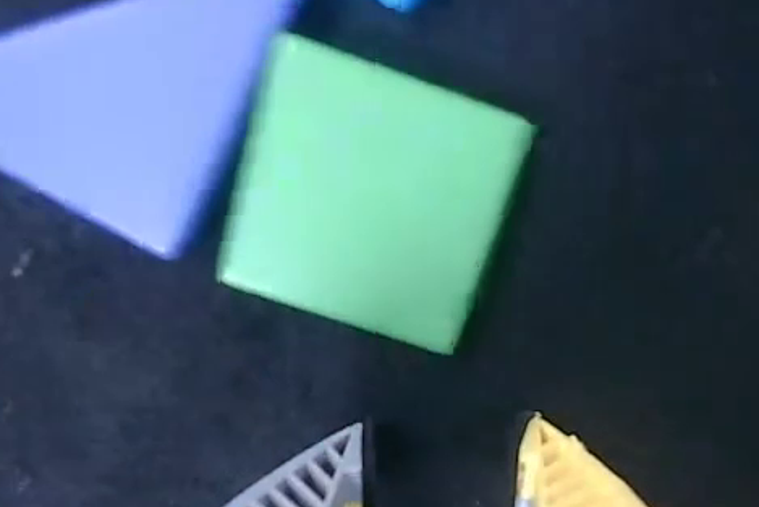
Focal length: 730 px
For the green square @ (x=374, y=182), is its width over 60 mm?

No.

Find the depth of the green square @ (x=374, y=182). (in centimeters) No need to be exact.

10 cm.

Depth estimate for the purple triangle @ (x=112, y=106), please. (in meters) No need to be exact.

0.10 m.

